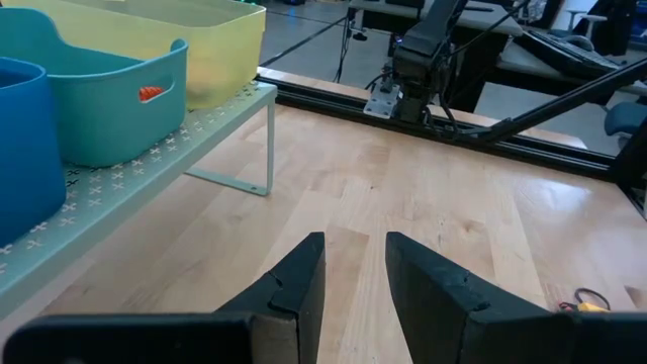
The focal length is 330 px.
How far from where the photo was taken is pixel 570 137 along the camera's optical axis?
66.1 cm

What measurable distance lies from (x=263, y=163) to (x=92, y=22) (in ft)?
0.830

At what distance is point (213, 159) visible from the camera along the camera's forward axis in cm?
45.6

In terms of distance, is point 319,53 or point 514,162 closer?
point 514,162

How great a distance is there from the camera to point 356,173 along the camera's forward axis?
18.58 inches

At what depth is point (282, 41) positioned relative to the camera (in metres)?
3.973

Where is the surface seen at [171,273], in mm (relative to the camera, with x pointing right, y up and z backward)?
(-143, -82, -301)

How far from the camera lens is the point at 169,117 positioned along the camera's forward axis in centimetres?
22.4

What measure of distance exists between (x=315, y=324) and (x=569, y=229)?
470mm

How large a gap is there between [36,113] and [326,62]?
11.887 ft

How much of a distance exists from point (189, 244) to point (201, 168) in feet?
0.444

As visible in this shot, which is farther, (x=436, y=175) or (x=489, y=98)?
(x=489, y=98)

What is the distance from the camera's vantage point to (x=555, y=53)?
855 millimetres

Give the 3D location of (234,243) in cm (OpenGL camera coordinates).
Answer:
(-9.6, -6.0, -33.9)

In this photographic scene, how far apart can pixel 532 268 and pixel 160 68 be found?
1.317 ft

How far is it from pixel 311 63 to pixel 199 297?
11.386 feet

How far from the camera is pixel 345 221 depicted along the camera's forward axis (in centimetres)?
38.5

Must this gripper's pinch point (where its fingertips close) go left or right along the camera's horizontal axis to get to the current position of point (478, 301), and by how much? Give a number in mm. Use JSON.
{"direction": "right", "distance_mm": 19}

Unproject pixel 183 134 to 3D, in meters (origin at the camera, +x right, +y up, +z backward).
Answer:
(-0.103, 0.036, -0.236)

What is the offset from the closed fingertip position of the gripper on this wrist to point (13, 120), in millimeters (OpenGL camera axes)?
(-135, 45, -20)

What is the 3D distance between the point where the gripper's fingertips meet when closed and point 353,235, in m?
0.263

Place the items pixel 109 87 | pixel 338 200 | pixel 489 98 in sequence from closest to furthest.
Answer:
pixel 109 87
pixel 338 200
pixel 489 98

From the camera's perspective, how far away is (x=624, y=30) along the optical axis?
3410 mm

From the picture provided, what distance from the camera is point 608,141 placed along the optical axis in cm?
176.7

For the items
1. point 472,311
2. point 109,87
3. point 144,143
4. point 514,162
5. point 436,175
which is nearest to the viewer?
point 472,311

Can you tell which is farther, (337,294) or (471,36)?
(471,36)

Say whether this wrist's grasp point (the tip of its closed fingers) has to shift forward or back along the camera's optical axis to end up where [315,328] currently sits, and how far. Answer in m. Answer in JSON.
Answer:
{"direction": "back", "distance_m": 0.026}
